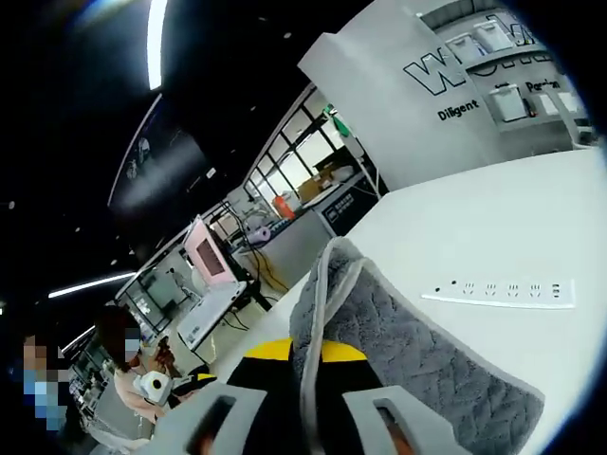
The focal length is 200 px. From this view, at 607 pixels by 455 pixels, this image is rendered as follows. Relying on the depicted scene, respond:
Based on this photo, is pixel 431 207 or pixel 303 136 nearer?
pixel 431 207

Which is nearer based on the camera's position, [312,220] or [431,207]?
[431,207]

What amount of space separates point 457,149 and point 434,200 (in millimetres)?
1679

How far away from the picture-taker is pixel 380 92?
1659mm

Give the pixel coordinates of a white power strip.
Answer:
(500, 292)

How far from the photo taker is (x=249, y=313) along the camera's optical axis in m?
2.79

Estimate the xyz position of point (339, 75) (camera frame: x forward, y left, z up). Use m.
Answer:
(1.798, -0.417, 2.089)

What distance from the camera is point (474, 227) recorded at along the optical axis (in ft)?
1.08

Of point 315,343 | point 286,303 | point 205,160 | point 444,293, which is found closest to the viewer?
point 315,343

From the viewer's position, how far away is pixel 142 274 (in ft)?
14.60

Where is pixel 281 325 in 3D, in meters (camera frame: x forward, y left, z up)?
(0.523, 0.067, -0.229)

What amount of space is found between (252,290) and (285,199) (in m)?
1.89

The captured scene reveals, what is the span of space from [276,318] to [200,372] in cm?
31.7

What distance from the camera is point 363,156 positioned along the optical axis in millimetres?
2233

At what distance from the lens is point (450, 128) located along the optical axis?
1380 mm

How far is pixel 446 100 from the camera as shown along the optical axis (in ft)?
4.04

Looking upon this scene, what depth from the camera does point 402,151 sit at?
195.9cm

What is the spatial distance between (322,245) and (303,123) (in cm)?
274.5
